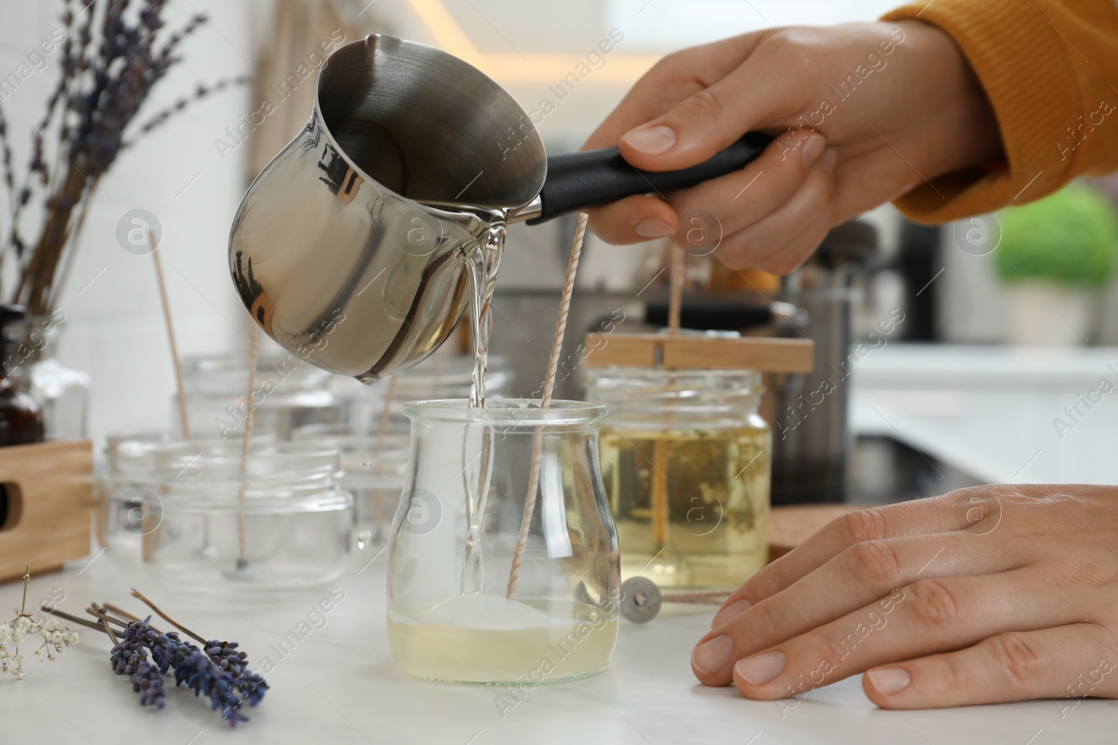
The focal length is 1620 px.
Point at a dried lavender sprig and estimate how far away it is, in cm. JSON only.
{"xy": [221, 657], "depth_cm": 49.2}
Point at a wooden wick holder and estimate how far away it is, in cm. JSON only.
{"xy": [699, 352], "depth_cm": 66.6}
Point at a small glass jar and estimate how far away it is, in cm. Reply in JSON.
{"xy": [484, 542], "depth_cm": 51.2}
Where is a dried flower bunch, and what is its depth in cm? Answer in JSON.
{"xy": [178, 657], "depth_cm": 48.7}
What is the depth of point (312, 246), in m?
0.518
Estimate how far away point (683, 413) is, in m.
0.636
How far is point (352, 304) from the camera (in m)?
0.528
